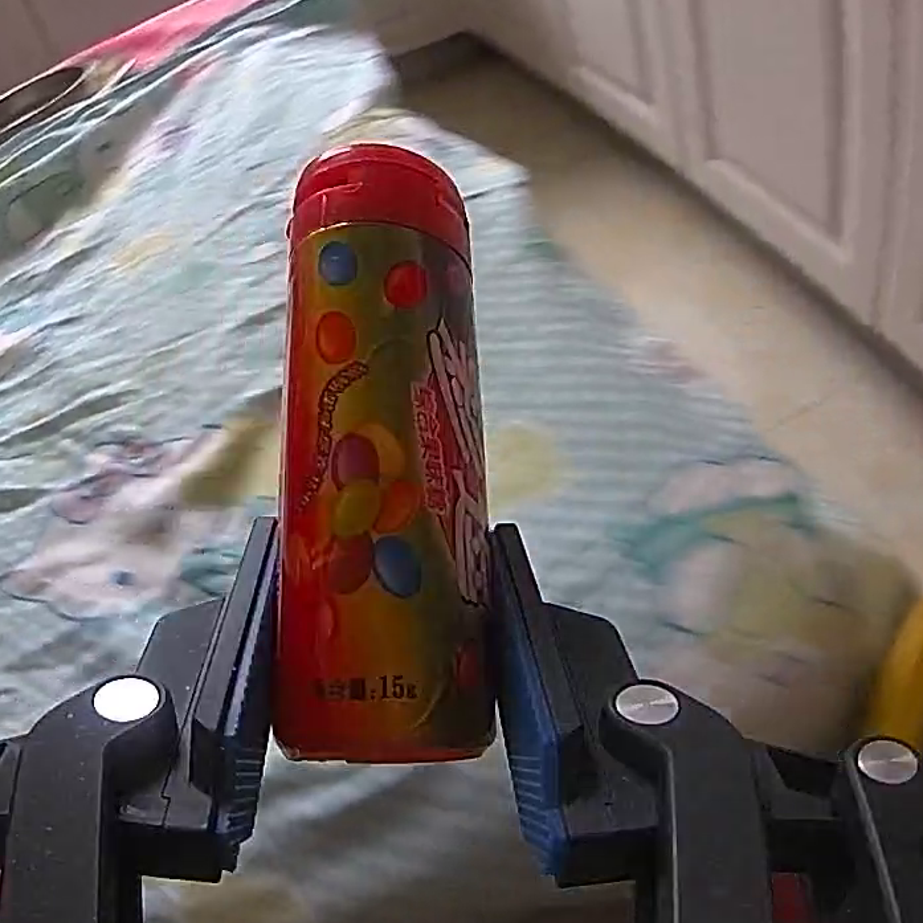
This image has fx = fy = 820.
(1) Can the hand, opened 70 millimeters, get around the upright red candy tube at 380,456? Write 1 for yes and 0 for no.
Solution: 1
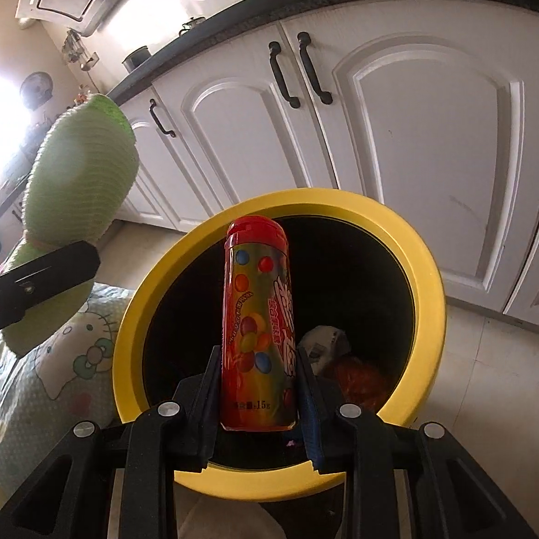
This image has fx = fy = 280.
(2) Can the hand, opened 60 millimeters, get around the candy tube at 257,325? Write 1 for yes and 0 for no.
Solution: 1
